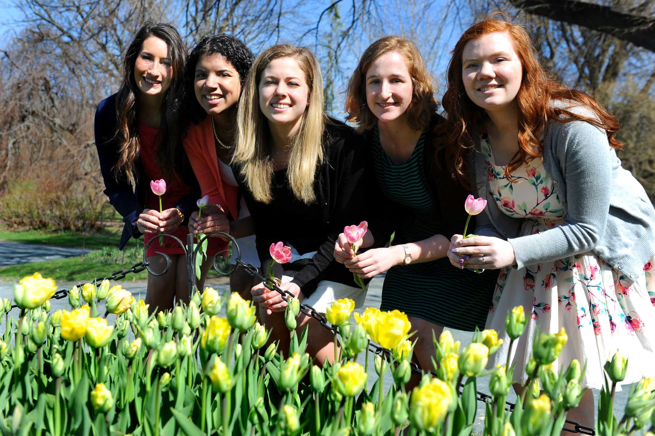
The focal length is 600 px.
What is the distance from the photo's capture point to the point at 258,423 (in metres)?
1.23

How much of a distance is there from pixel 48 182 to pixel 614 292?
1062cm

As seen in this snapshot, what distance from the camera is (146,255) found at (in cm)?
237

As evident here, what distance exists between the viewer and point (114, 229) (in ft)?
37.8

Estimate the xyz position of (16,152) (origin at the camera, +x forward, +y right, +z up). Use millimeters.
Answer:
(11125, -5793, 1221)

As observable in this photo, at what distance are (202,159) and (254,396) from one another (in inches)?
58.6

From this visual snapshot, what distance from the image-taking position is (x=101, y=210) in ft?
35.2

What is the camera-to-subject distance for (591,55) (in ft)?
34.2

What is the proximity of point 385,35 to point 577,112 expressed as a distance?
82cm

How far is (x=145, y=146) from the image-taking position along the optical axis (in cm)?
272

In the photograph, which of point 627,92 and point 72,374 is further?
point 627,92

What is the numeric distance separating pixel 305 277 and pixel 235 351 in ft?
3.03

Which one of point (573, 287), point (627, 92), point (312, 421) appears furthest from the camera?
point (627, 92)

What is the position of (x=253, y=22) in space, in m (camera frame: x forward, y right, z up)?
(7.00, -0.86, 2.29)

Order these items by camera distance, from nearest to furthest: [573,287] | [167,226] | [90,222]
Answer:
1. [573,287]
2. [167,226]
3. [90,222]

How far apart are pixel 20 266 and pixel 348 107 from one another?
20.0ft

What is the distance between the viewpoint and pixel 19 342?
135 cm

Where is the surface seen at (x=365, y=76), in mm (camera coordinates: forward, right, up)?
(2277, 143, 540)

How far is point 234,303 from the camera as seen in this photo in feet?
3.90

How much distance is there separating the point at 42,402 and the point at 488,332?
0.91m

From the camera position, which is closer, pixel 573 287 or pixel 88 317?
pixel 88 317

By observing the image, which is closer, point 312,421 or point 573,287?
point 312,421

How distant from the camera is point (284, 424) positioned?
3.51ft
